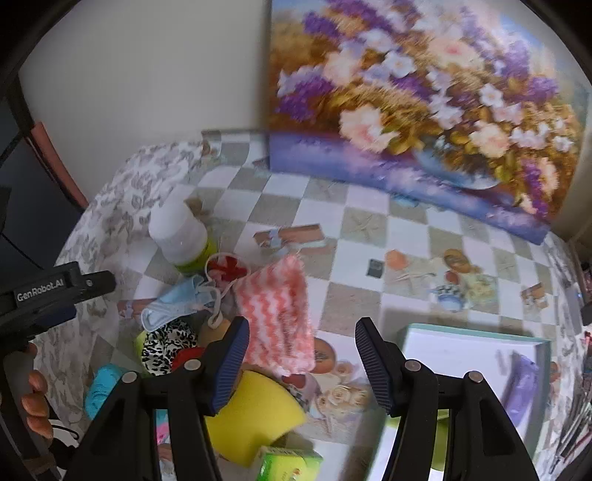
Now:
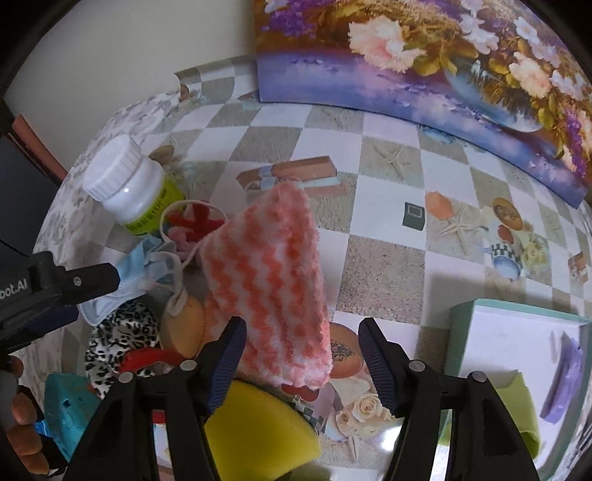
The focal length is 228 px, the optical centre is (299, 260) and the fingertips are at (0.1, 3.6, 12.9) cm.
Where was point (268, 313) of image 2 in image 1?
[276, 328]
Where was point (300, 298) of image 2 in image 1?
[296, 319]
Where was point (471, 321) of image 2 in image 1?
[407, 340]
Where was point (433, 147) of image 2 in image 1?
[400, 212]
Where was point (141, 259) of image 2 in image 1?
[191, 289]
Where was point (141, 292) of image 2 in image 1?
[193, 311]
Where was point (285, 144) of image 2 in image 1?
[288, 212]
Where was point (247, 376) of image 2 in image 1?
[261, 368]
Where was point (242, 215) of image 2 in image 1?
[264, 271]
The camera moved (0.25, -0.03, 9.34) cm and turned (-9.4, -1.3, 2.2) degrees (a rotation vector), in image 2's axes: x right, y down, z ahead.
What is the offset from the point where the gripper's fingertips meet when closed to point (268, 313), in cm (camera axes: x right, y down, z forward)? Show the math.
In image 1: (276, 328)
Lens distortion: too large to triangulate
Depth ≈ 12.2 cm
Right of the camera = (x - centre x) * depth / focal length = (268 - 299) * 12.2 / 228 = -1.7 cm
Down from the camera = (y - centre y) * depth / focal length = (313 - 260) * 12.2 / 228 = 2.8 cm
Offset = (right, down, depth) - fingertips = (-1.7, 2.8, 12.2) - (0.1, 3.6, 12.9) = (-1.8, -0.8, -0.7) cm
If I closed now, would that point be between the fingertips? yes
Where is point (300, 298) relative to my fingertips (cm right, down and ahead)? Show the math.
In image 1: (296, 319)
Lens distortion: too large to triangulate
Depth ≈ 11.2 cm
Right of the camera = (x - centre x) * depth / focal length = (300 - 299) * 11.2 / 228 = 0.0 cm
Down from the camera = (y - centre y) * depth / focal length = (298 - 260) * 11.2 / 228 = 1.9 cm
Offset = (right, down, depth) - fingertips = (0.0, 1.9, 11.2) - (0.1, 3.6, 12.9) = (-0.1, -1.7, -1.7) cm
If I closed now, would that point be between the fingertips? no
